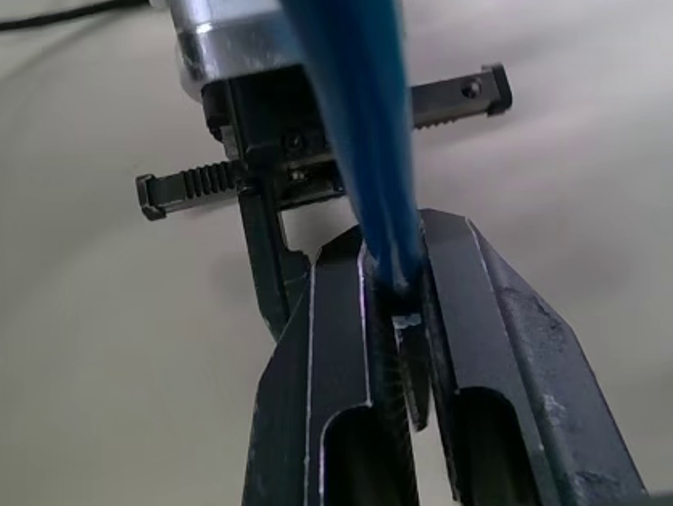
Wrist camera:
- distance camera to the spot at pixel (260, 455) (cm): 6.5
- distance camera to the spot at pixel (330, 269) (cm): 8.2
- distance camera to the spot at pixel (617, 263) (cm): 21.0
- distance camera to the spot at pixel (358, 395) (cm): 6.6
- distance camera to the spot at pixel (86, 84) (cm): 25.3
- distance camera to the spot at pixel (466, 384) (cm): 6.4
